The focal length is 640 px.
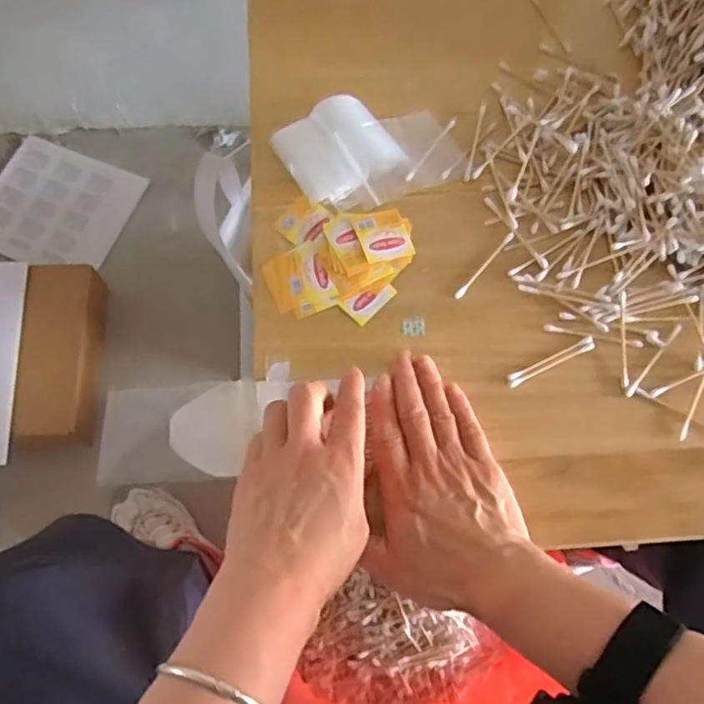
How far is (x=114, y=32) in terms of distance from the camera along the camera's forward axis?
3.506ft

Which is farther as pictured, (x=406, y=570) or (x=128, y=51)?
(x=128, y=51)

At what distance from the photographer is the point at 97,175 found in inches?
45.66

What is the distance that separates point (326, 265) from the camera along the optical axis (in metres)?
0.482

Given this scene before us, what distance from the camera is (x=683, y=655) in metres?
0.305

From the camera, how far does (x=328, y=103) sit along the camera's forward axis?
51.6 centimetres

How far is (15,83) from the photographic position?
1132 millimetres

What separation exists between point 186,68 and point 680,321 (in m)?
0.944

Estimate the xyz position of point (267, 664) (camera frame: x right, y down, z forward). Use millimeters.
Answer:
(-39, 144, 293)

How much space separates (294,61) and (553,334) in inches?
12.60

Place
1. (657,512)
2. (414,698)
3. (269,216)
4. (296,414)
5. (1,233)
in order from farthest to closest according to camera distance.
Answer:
1. (1,233)
2. (414,698)
3. (269,216)
4. (657,512)
5. (296,414)

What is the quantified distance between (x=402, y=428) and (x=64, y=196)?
97.1 centimetres

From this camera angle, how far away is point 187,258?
3.577ft

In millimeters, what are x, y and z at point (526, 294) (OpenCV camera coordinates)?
(134, -44, 488)

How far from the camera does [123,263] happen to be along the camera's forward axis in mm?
1108

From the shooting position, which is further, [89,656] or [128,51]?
[128,51]

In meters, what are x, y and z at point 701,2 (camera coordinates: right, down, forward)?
(0.290, -0.290, 0.528)

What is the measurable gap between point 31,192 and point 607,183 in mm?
1031

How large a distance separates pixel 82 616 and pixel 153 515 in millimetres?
426

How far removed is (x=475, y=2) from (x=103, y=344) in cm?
73.0

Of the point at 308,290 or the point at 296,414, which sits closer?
the point at 296,414

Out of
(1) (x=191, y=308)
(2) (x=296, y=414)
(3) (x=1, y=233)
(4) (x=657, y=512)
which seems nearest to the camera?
(2) (x=296, y=414)

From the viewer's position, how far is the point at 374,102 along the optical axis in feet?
1.782
